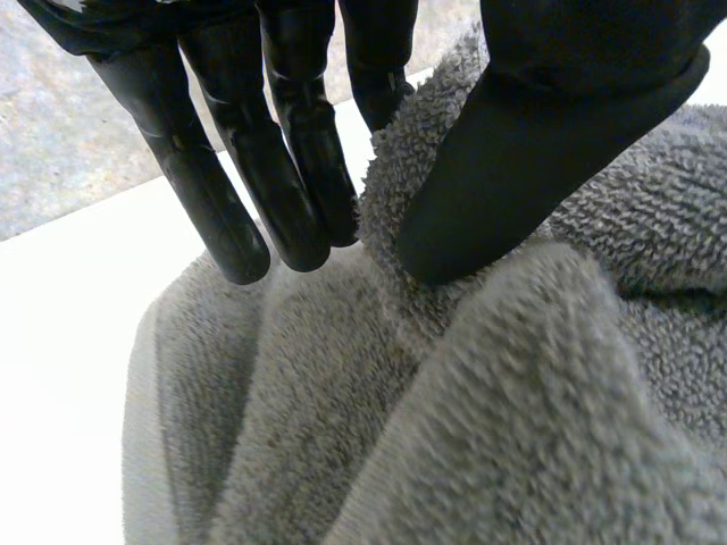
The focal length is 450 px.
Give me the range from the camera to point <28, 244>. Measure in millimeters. 492
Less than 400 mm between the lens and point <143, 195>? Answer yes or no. No.
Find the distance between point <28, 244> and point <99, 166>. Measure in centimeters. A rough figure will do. 13
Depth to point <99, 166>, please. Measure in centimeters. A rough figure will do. 57
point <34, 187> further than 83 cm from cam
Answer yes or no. No.
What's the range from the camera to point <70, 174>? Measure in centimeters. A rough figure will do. 55
